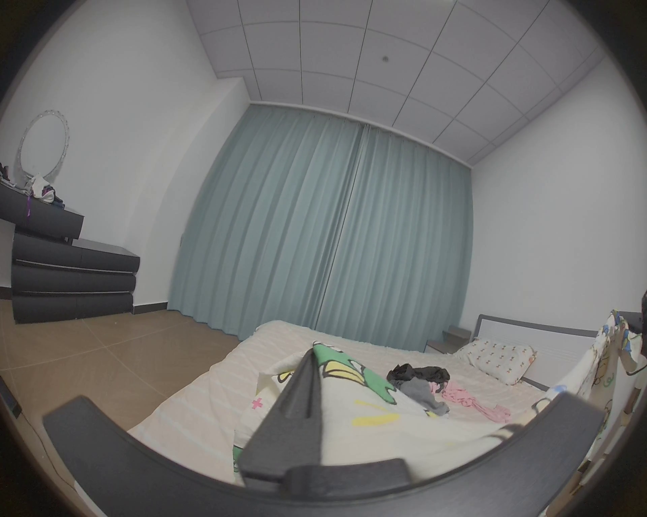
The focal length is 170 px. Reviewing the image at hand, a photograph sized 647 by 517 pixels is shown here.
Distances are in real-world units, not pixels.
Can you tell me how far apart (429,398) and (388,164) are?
2146 millimetres

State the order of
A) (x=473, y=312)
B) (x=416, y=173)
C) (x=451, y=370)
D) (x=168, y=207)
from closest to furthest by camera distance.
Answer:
1. (x=451, y=370)
2. (x=168, y=207)
3. (x=473, y=312)
4. (x=416, y=173)

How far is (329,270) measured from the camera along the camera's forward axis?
65.21 inches

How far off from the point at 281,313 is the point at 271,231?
0.81 m

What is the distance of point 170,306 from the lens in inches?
61.16

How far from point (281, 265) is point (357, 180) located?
1.20 m

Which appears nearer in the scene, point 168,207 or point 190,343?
point 190,343

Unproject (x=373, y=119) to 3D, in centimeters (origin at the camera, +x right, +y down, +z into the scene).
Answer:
(65.5, -176.6, 180.8)

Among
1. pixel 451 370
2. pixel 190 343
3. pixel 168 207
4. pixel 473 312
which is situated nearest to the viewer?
pixel 451 370

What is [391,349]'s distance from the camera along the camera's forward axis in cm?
126.7

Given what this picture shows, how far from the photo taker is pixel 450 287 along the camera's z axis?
67.10 inches

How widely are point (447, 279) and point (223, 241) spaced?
8.101 ft

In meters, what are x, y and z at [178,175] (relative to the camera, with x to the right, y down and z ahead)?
(-1.403, -0.801, 1.298)

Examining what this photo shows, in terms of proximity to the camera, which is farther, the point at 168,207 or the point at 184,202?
the point at 184,202

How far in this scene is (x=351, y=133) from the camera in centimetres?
186.0

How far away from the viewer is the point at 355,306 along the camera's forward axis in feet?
5.36

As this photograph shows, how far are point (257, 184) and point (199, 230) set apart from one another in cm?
80.3

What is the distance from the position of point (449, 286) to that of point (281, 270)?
6.065ft

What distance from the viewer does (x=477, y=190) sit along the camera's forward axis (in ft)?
5.78

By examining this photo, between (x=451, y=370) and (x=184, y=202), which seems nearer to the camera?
(x=451, y=370)

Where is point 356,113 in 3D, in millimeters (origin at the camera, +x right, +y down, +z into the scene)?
(433, -1827, 1788)

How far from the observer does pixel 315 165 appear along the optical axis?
1.78 m

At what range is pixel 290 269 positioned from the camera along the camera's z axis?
1650 millimetres
